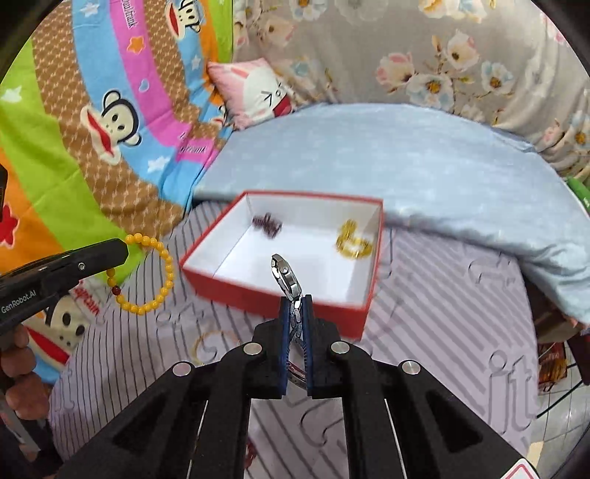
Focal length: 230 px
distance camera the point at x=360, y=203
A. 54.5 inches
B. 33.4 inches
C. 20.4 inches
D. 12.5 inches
D
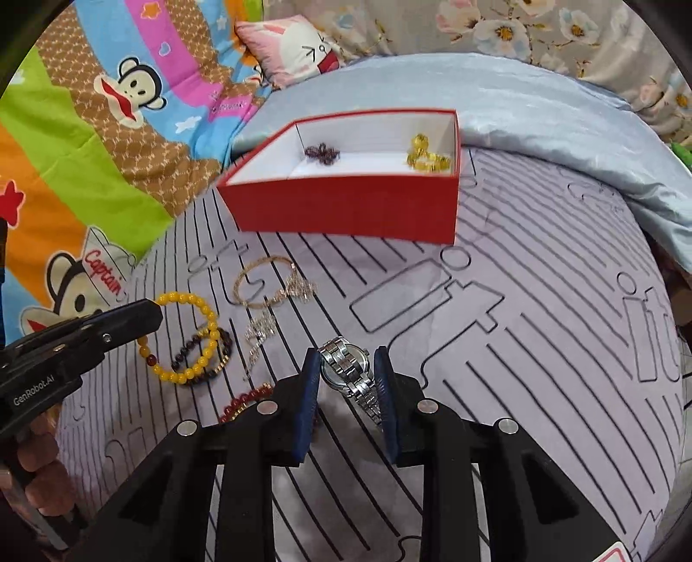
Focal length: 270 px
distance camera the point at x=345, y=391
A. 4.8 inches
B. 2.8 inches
A
